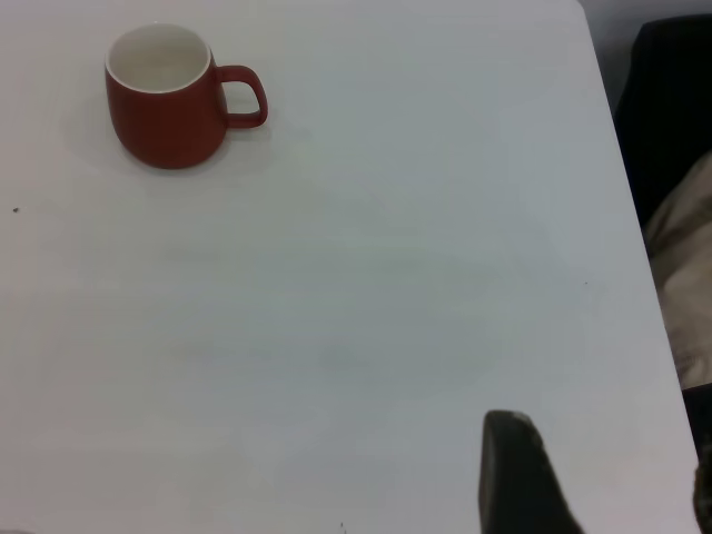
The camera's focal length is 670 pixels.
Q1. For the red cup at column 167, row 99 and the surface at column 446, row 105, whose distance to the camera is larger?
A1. the surface at column 446, row 105

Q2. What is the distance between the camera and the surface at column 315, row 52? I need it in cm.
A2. 63.0 cm

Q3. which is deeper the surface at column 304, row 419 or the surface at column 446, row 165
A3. the surface at column 446, row 165

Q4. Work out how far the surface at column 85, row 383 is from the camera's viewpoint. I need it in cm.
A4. 45.3 cm

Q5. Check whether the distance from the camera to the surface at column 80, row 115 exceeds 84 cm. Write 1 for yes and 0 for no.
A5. 0

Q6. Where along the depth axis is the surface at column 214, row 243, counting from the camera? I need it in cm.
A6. 51.7 cm

